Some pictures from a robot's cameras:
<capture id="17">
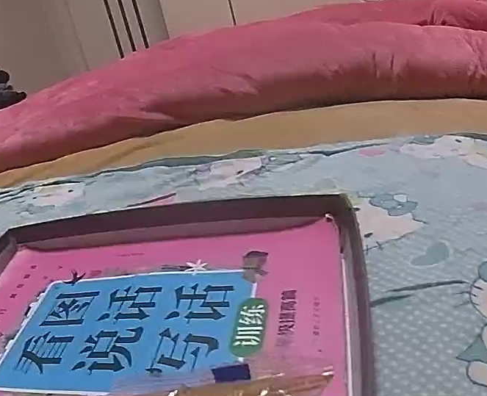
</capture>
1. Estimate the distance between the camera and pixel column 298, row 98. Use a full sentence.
The distance between the lens and pixel column 298, row 98 is 26.3 in.
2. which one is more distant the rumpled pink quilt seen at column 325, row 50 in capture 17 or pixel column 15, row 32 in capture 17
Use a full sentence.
When the rumpled pink quilt seen at column 325, row 50 in capture 17 and pixel column 15, row 32 in capture 17 are compared by camera distance, the farther is pixel column 15, row 32 in capture 17.
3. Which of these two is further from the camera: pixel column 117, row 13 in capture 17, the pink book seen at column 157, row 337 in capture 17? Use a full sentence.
Of pixel column 117, row 13 in capture 17 and the pink book seen at column 157, row 337 in capture 17, the one farther from the camera is pixel column 117, row 13 in capture 17.
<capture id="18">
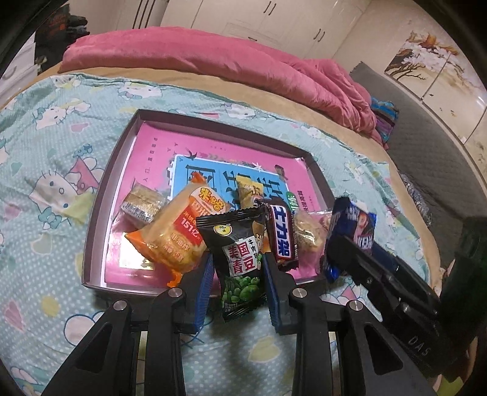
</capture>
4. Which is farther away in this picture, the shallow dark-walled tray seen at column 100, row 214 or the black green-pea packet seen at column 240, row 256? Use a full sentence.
Of the shallow dark-walled tray seen at column 100, row 214 and the black green-pea packet seen at column 240, row 256, the one farther from the camera is the shallow dark-walled tray.
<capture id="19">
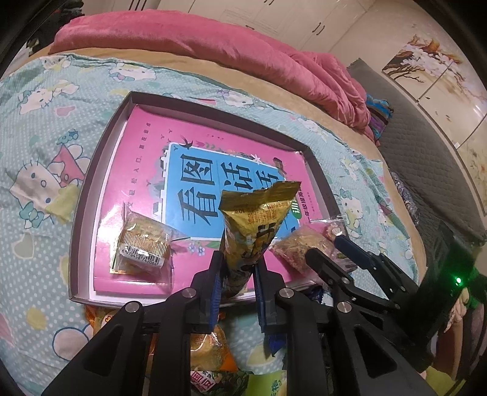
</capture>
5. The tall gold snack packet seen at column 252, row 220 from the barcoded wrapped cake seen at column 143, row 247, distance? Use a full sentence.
A straight line from the tall gold snack packet seen at column 252, row 220 to the barcoded wrapped cake seen at column 143, row 247 would be 3.1 in long.
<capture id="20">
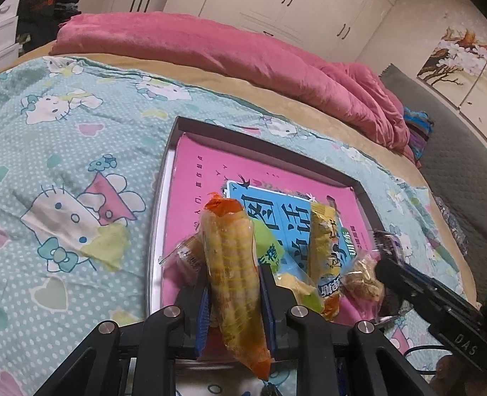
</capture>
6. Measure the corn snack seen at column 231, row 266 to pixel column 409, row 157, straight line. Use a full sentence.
A straight line from the corn snack seen at column 231, row 266 to pixel column 409, row 157 would be 65.7 in long.
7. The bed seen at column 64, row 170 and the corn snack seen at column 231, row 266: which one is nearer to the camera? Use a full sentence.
Of the bed seen at column 64, row 170 and the corn snack seen at column 231, row 266, the shallower in depth is the corn snack.
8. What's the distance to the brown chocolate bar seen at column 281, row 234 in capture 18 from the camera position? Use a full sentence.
The distance from the camera to the brown chocolate bar seen at column 281, row 234 in capture 18 is 7.3 in.
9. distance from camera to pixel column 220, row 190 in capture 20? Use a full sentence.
The depth of pixel column 220, row 190 in capture 20 is 8.5 in.
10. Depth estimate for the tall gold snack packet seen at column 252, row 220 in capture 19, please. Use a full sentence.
The camera's distance to the tall gold snack packet seen at column 252, row 220 in capture 19 comes out to 3.1 in.
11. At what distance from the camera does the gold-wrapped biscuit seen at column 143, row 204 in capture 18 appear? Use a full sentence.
The gold-wrapped biscuit seen at column 143, row 204 in capture 18 has a depth from the camera of 5.7 in.
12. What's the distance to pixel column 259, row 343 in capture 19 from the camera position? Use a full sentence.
The distance from the camera to pixel column 259, row 343 in capture 19 is 5.6 in.
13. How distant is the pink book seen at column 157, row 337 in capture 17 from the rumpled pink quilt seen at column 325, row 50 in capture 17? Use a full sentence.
The distance separating the rumpled pink quilt seen at column 325, row 50 in capture 17 and the pink book seen at column 157, row 337 in capture 17 is roughly 22.1 in.
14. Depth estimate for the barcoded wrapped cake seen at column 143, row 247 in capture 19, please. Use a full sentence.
Looking through the camera, the barcoded wrapped cake seen at column 143, row 247 in capture 19 is about 4.3 in away.
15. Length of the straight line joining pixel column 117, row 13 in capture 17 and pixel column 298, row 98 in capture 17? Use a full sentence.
distance from pixel column 117, row 13 in capture 17 to pixel column 298, row 98 in capture 17 is roughly 118.5 in
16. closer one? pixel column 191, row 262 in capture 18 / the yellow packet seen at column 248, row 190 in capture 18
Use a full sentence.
Comparing pixel column 191, row 262 in capture 18 and the yellow packet seen at column 248, row 190 in capture 18, the smaller distance from the camera belongs to pixel column 191, row 262 in capture 18.
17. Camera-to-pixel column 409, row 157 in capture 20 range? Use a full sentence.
The camera sees pixel column 409, row 157 in capture 20 at a depth of 47.6 in.
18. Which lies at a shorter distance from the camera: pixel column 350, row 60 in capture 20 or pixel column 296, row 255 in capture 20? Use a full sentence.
Between pixel column 350, row 60 in capture 20 and pixel column 296, row 255 in capture 20, the one closer to the camera is pixel column 296, row 255 in capture 20.
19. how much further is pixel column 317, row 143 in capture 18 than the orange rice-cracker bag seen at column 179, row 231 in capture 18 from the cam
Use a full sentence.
Along the optical axis, pixel column 317, row 143 in capture 18 is offset behind the orange rice-cracker bag seen at column 179, row 231 in capture 18 by 12.0 in.
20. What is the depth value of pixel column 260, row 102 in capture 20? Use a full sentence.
Relative to the camera, pixel column 260, row 102 in capture 20 sits at a depth of 17.1 in.
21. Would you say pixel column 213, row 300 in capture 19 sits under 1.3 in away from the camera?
No.
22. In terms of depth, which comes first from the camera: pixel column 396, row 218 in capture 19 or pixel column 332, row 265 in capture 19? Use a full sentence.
In the depth comparison of pixel column 396, row 218 in capture 19 and pixel column 332, row 265 in capture 19, the closer one is pixel column 332, row 265 in capture 19.
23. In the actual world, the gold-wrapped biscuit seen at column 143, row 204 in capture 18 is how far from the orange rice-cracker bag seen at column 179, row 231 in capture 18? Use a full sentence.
Going straight from the gold-wrapped biscuit seen at column 143, row 204 in capture 18 to the orange rice-cracker bag seen at column 179, row 231 in capture 18 covers 1.8 in.
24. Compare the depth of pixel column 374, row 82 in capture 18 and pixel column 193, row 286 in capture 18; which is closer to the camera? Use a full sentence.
Depth-wise, of pixel column 374, row 82 in capture 18 and pixel column 193, row 286 in capture 18, the nearer is pixel column 193, row 286 in capture 18.
